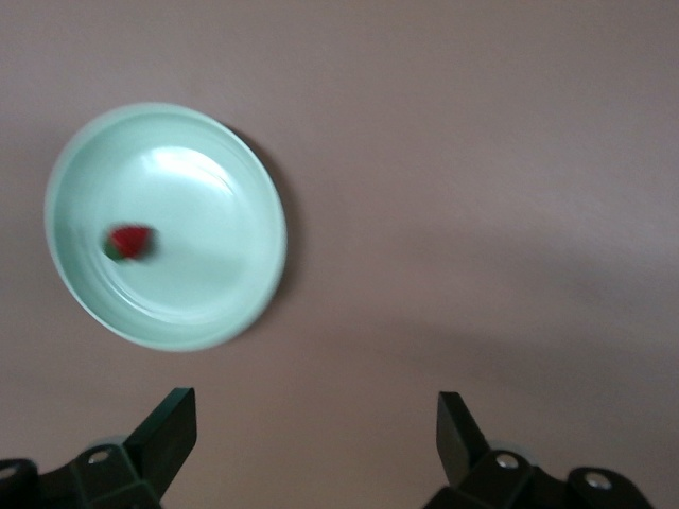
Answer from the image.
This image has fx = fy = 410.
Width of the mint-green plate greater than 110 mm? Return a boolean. true
